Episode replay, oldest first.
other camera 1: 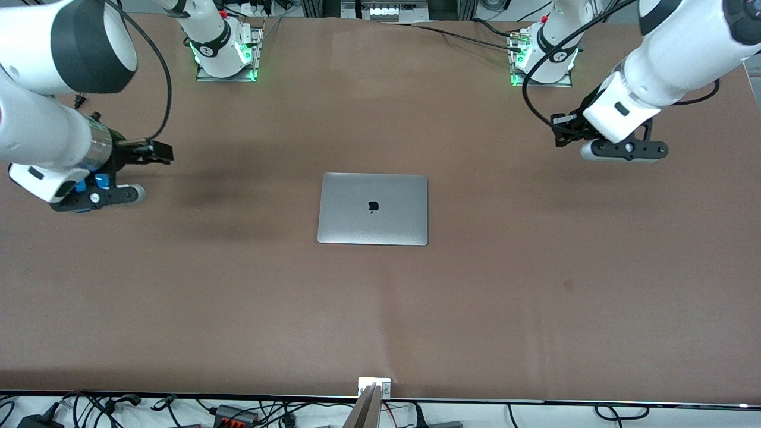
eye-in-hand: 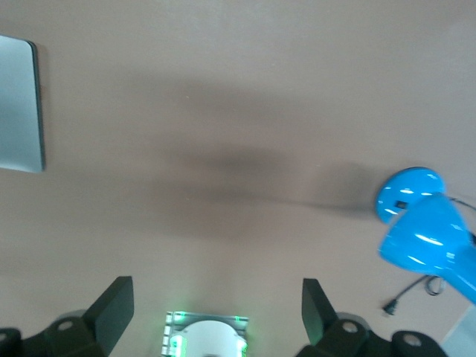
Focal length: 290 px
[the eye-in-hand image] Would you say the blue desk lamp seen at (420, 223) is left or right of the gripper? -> Right.
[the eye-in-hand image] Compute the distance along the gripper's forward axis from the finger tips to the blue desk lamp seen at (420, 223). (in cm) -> 16.5 cm.
